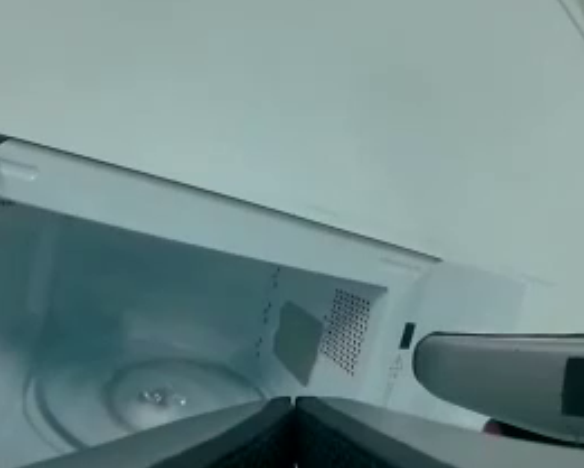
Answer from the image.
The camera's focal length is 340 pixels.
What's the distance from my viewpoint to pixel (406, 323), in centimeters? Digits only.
25.8
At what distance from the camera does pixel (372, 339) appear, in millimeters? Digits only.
255
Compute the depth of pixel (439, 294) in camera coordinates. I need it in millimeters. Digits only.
269
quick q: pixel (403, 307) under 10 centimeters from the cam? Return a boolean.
false
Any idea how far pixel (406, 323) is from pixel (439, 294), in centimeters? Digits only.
4.0
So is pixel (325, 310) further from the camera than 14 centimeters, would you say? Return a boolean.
true
